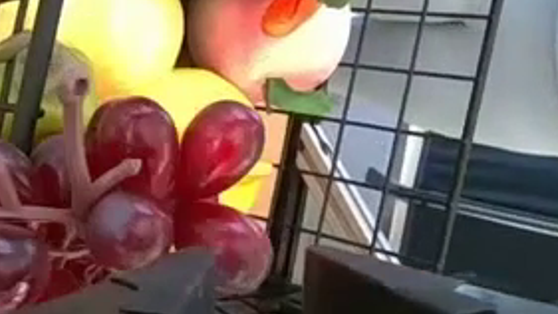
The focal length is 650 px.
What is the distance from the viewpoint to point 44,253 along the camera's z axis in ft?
0.339

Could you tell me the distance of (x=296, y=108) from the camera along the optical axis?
1.054ft

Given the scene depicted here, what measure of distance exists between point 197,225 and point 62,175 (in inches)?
1.12

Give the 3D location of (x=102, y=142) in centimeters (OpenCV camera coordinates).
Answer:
(-3.4, -0.3, 12.1)

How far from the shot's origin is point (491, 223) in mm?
2043

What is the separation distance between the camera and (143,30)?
209 millimetres

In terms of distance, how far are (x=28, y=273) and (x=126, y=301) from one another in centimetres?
3.5

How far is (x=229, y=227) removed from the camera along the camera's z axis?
0.130 meters

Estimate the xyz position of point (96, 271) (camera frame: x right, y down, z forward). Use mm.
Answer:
(-33, 21, 114)

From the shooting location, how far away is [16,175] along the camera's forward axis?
10.9cm

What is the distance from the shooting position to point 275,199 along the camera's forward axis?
1.272ft

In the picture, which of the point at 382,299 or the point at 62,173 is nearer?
the point at 382,299

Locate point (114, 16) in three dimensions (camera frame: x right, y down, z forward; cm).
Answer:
(-5.3, -4.5, 20.0)

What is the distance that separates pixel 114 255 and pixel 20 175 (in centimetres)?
2.2

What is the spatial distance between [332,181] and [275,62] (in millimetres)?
108

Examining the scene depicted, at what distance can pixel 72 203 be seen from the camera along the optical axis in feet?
0.380

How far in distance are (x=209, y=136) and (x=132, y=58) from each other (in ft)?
0.294

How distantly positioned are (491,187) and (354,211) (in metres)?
1.744

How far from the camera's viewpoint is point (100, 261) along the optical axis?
113 millimetres
